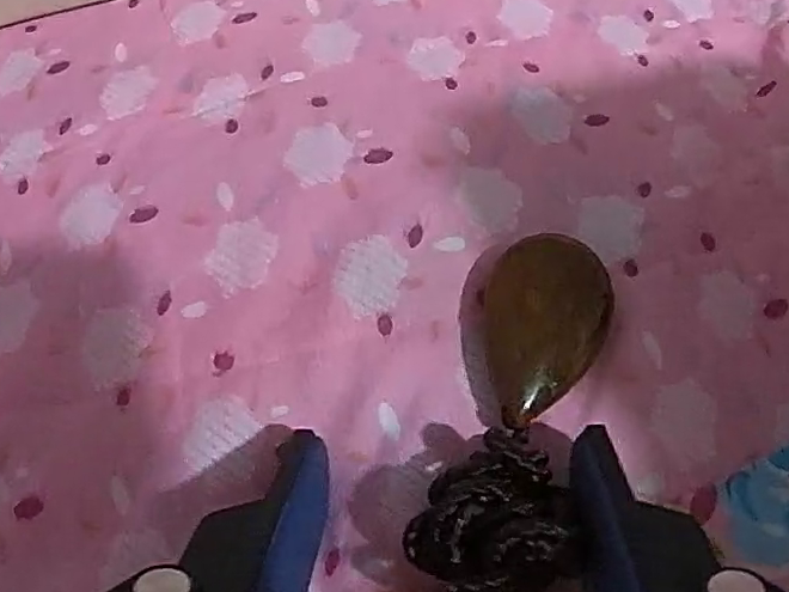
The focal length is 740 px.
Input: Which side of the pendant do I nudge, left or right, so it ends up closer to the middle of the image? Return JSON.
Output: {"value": "right"}
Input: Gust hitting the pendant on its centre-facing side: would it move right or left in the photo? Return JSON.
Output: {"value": "right"}
